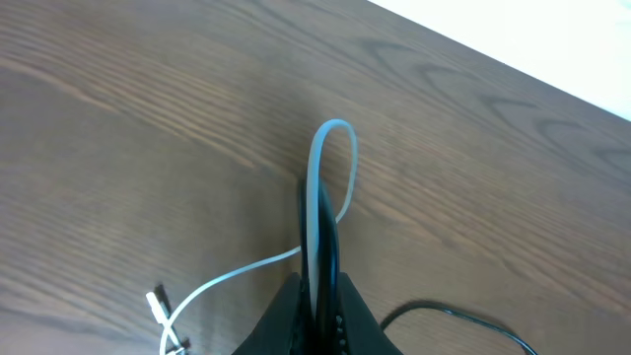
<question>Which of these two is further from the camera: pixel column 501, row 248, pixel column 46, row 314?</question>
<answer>Pixel column 501, row 248</answer>
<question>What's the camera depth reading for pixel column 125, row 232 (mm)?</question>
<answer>Approximately 288mm</answer>
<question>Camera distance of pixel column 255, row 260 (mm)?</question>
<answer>Approximately 306mm</answer>
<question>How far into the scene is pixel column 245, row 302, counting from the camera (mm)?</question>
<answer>Approximately 289mm</answer>
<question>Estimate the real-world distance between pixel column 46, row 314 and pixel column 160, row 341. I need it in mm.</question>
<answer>Approximately 90mm</answer>
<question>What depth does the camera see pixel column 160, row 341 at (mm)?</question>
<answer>Approximately 261mm</answer>
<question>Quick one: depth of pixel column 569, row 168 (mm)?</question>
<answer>Approximately 464mm</answer>
